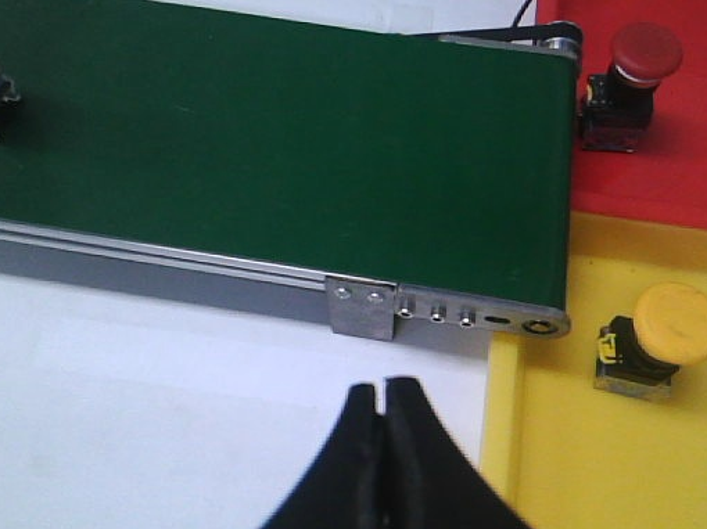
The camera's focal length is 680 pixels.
Sorting the yellow button at x=677, y=320 and the red button at x=646, y=50 by pixel row counted from the top, smallest first, which ends up first in the list: the red button at x=646, y=50 or the yellow button at x=677, y=320?
[A] the red button
[B] the yellow button
Answer:
A
Moving your eyes upward from the bottom of the picture, which do you hit first: the red button at x=646, y=50 or the yellow button at x=677, y=320?
[A] the red button
[B] the yellow button
Answer:
B
If the arm reached for the image centre instead of the yellow tray at x=692, y=493, which way would it be off from the yellow tray at x=692, y=493, right or left?
[A] left
[B] right
Answer:
A
